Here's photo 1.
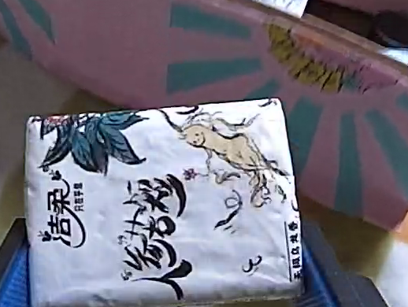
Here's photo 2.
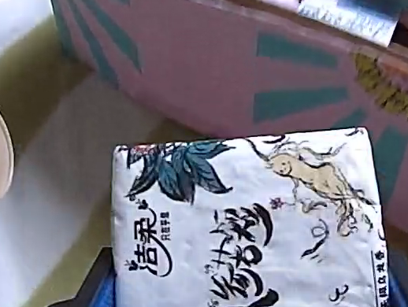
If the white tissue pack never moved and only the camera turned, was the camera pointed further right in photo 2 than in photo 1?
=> no
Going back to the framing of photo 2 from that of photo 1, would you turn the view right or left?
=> left
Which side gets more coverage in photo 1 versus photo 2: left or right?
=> right
